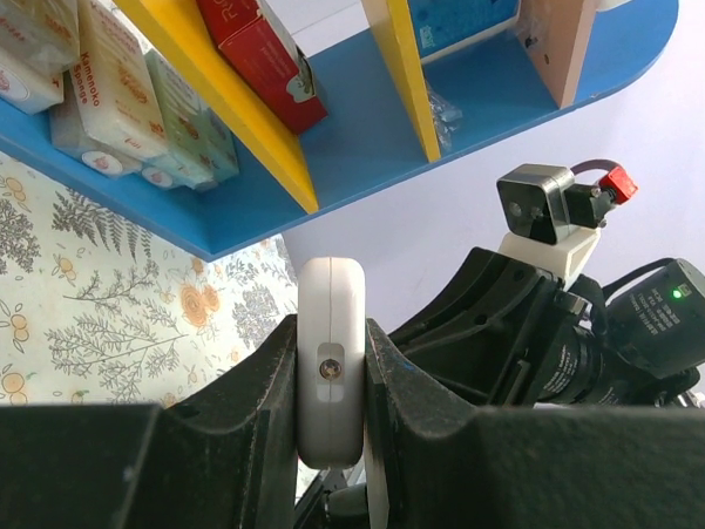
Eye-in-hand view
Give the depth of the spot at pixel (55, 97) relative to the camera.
11.9 in
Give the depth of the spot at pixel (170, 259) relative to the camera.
17.4 in
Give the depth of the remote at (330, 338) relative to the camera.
4.2 in
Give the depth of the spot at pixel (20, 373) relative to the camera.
9.7 in
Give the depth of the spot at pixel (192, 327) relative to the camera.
17.1 in
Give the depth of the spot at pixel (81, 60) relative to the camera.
12.6 in
